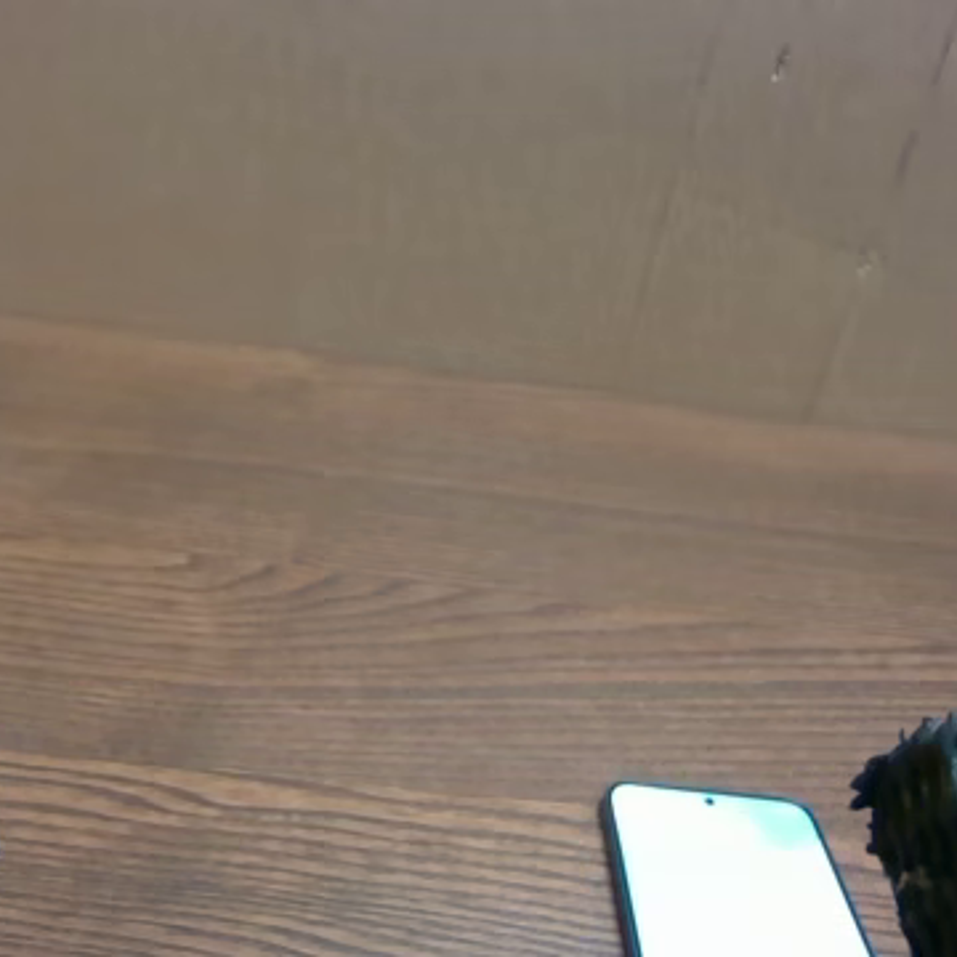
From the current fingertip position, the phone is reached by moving 11cm right, 17cm down and 12cm forward.
